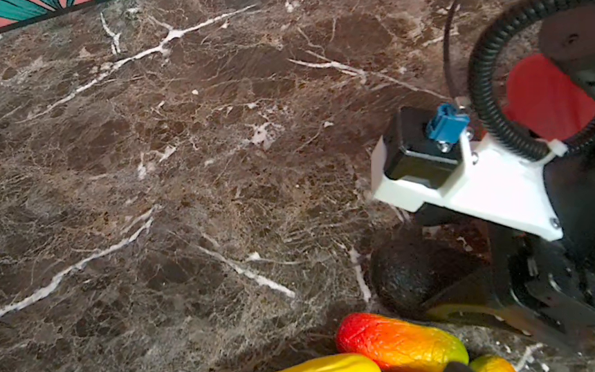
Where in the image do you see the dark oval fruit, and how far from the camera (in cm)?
column 404, row 274, 38 cm
